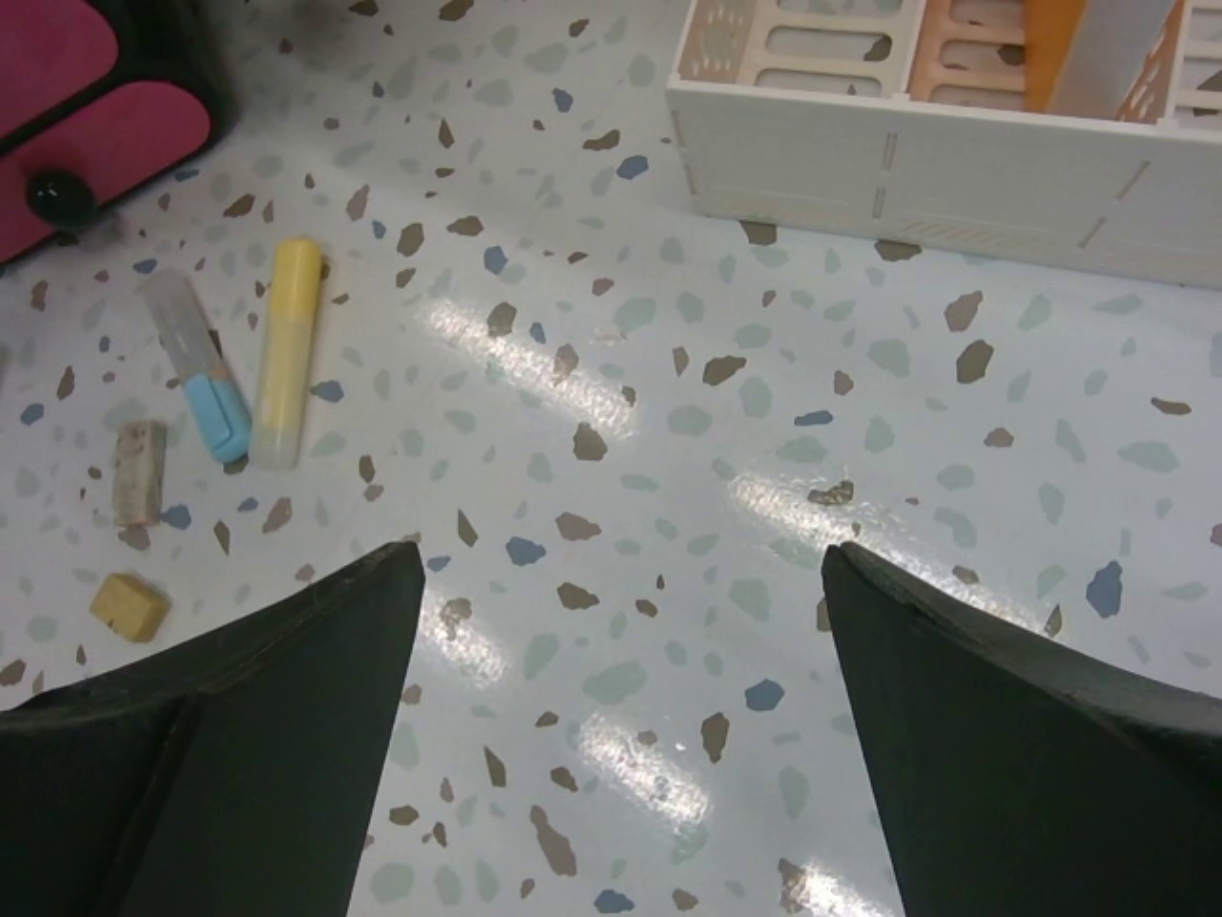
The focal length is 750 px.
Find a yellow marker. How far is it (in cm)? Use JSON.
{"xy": [298, 258], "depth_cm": 37.7}
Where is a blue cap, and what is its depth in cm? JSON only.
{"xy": [222, 419], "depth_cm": 37.1}
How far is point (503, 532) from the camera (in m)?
0.345
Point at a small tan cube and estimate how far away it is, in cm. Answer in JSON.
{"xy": [128, 606], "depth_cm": 36.5}
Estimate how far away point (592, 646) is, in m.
0.326
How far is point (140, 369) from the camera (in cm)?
40.7
